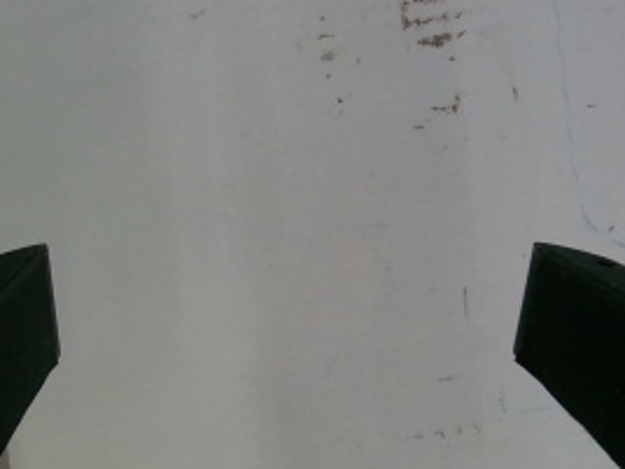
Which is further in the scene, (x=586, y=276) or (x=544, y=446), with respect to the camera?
(x=544, y=446)

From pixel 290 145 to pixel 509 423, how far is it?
179mm

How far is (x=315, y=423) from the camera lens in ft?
0.847

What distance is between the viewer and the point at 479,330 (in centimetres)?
26.9

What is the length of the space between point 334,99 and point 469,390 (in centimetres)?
16.2

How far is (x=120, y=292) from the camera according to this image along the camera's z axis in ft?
0.797

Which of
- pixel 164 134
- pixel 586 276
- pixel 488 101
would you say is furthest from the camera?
pixel 488 101

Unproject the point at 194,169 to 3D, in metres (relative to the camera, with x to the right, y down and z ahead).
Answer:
(-0.059, -0.033, 0.247)

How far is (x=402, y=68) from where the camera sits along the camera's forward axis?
261 millimetres

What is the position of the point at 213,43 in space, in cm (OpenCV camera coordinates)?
(-4.9, -9.5, 24.8)

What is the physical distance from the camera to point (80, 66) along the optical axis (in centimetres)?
23.8

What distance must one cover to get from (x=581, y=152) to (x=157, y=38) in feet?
0.722

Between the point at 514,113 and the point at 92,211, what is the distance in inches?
8.54

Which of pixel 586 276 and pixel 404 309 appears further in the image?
pixel 404 309

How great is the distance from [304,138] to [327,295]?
7.9 cm

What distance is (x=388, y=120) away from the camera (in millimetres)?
261

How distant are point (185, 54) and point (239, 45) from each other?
1.07 inches

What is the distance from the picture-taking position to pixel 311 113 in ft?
0.837

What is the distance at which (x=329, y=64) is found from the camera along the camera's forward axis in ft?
0.840

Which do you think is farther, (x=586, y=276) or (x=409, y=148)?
(x=409, y=148)

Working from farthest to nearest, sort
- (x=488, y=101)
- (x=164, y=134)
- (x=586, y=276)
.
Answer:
(x=488, y=101), (x=164, y=134), (x=586, y=276)

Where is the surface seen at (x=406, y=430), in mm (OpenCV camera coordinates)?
(47, 99, 265)

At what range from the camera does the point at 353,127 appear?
0.258 metres
